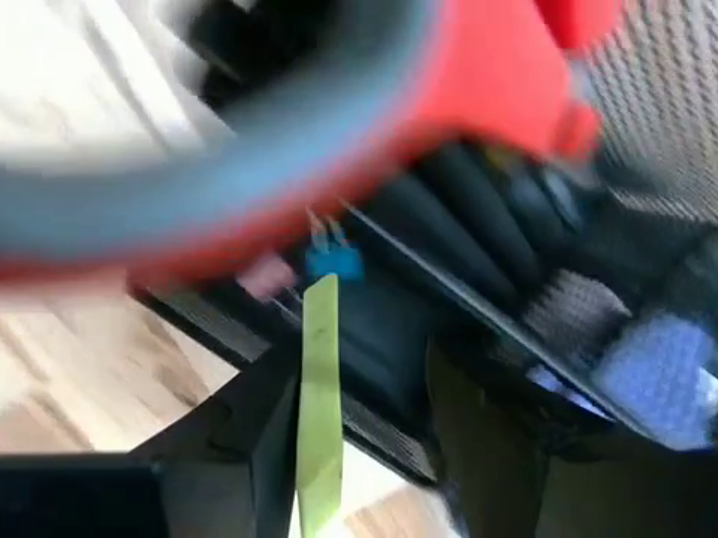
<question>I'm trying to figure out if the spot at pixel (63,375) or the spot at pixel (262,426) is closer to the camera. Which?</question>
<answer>spot at pixel (262,426)</answer>
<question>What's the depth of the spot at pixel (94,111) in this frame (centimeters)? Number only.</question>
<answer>14.0</answer>
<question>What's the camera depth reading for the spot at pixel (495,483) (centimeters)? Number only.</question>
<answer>7.6</answer>
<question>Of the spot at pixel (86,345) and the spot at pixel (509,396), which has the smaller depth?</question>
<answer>spot at pixel (509,396)</answer>
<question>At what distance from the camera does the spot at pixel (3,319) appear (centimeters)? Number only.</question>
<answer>15.0</answer>
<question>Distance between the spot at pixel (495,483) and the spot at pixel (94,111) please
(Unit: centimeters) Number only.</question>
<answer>14.4</answer>
